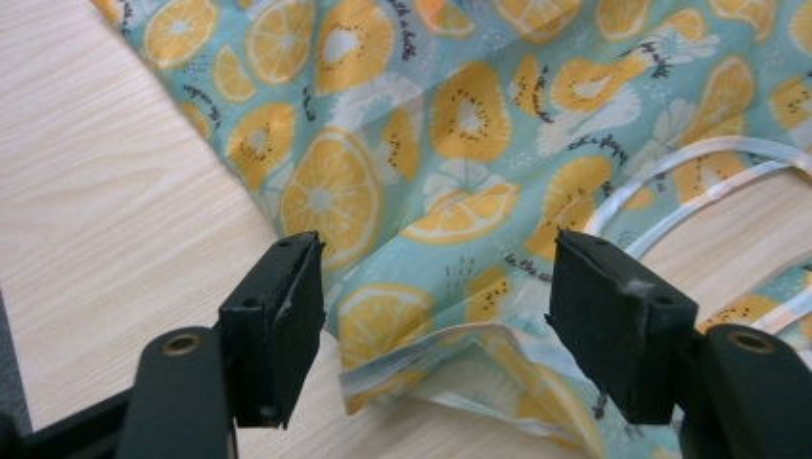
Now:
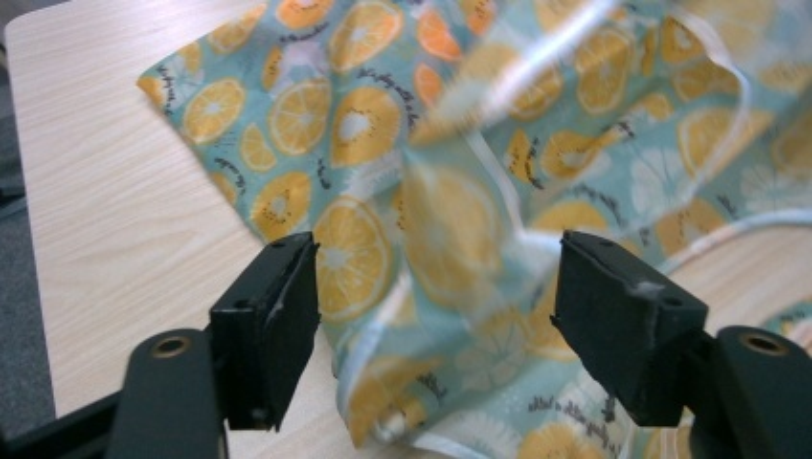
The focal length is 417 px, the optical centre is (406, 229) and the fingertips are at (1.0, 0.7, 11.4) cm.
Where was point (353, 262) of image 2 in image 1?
[339, 204]
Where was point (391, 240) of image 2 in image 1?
[382, 177]
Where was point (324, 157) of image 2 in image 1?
[309, 85]
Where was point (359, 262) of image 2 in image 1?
[346, 204]
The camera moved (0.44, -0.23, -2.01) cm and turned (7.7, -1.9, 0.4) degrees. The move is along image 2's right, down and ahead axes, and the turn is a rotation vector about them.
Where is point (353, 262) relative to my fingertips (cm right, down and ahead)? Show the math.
Match in image 1: (339, 204)
Lens distortion: small
With the camera's turn undone = (339, 204) rotated by (-7.7, 1.9, -0.4) degrees = (353, 261)
Shift in y = 261 - 262 = -1 px, too small to triangulate
Depth by eye ~ 19.4 cm
Right of the camera = (x - centre x) * depth / focal length = (353 - 406) * 19.4 / 417 = -2.5 cm
Down from the camera = (y - centre y) * depth / focal length = (262 - 229) * 19.4 / 417 = 1.5 cm
Offset = (right, down, depth) - fingertips = (-2.5, 1.5, 19.4) - (1.0, 0.7, 11.4) = (-3.5, 0.8, 8.0) cm
Between the fingers? no
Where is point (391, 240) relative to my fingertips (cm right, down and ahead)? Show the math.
Match in image 1: (382, 177)
Lens distortion: small
With the camera's turn undone = (382, 177) rotated by (-7.7, 1.9, -0.4) degrees = (396, 233)
Shift in y = 233 - 240 = -7 px, too small to triangulate
Depth by eye ~ 20.1 cm
Right of the camera = (x - centre x) * depth / focal length = (391 - 406) * 20.1 / 417 = -0.7 cm
Down from the camera = (y - centre y) * depth / focal length = (240 - 229) * 20.1 / 417 = 0.5 cm
Offset = (right, down, depth) - fingertips = (-0.7, 0.5, 20.1) - (1.0, 0.7, 11.4) = (-1.7, -0.2, 8.7) cm
Between the fingers? no
